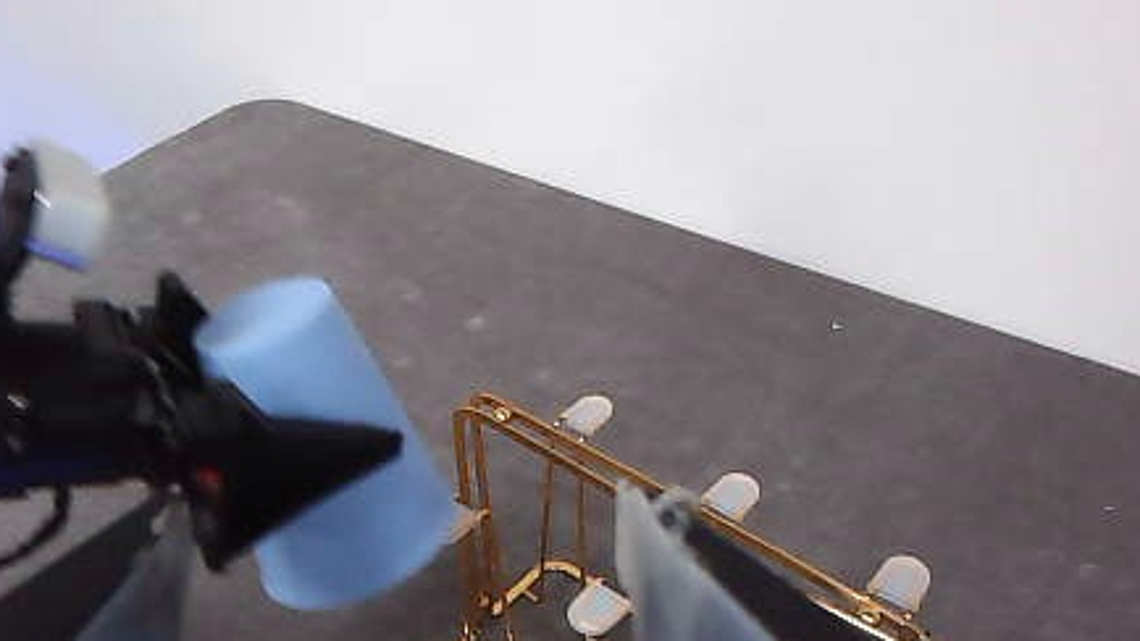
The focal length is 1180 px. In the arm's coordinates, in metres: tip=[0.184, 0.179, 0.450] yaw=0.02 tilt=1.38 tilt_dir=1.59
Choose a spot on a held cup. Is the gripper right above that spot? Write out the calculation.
Held cup: at (361, 539)
Spot straight below the gripper: below the picture
Gap right in the picture ≈ -0.029 m
Gap up in the picture ≈ 0.238 m
Picture right, in the arm's axes = (cos(yaw), sin(yaw)) = (cos(0.02), sin(0.02)) = (1.000, 0.020)
Picture up, in the arm's axes = (-sin(yaw), cos(yaw)) = (-0.020, 1.000)
Move = gap right · picture right + gap up · picture up = -0.029 · (1.000, 0.020) + 0.238 · (-0.020, 1.000) = (-0.034, 0.237) m
New position = tip + move = (0.184, 0.179) + (-0.034, 0.237) = (0.150, 0.416) m
Length of the move = √((-0.034)² + 0.237²) = 0.239 m
Lined up (within 0.02 m)? 0.239 ≥ 0.02, so no
